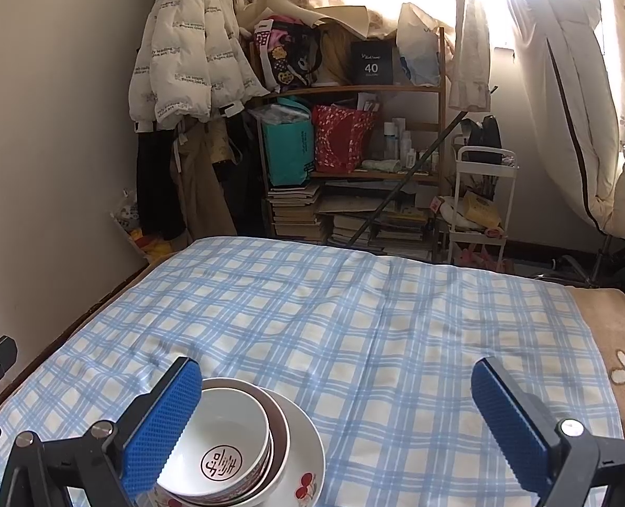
point <132, 313> distance from lens: 53.2 centimeters
point <576, 211> range from camera: 66.8 centimeters
estimated depth of point <204, 277>: 60.6 centimeters
foreground pick, point <297, 257> vs point <351, 100>: point <297, 257>
depth at point <451, 228>: 95.5 centimeters
point <251, 77> depth estimate: 102.5 centimeters
